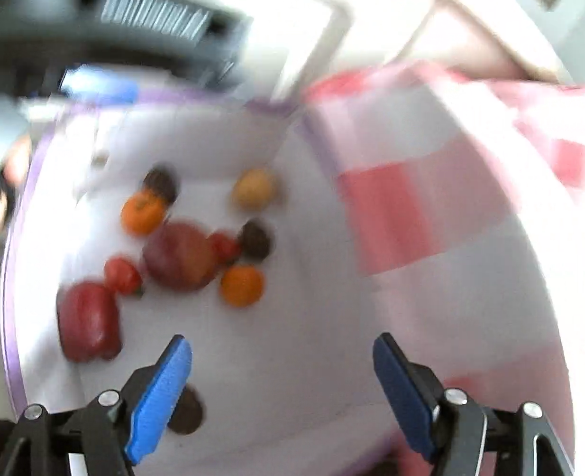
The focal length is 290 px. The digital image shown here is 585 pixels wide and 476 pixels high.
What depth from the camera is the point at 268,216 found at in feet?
1.088

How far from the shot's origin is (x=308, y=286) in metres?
0.300

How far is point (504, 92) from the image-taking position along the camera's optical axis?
24.5 centimetres

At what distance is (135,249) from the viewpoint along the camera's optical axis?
246 mm

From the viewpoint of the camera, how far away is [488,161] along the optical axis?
124 mm

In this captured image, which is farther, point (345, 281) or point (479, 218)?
point (345, 281)

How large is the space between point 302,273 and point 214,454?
197mm

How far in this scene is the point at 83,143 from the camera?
0.243m

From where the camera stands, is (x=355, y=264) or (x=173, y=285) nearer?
(x=173, y=285)

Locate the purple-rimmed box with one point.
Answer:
(12, 284)

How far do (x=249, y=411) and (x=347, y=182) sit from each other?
0.193 meters

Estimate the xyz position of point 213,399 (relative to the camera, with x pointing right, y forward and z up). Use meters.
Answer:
(-0.064, 0.205, -0.130)

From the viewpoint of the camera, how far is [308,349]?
262 millimetres

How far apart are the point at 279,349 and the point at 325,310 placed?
0.066 metres

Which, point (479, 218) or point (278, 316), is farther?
point (278, 316)

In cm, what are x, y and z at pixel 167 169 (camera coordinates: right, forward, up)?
(-14.2, 30.8, 8.1)

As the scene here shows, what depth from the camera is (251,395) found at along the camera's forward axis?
21.9cm

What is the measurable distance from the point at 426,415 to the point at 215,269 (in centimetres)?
22.5
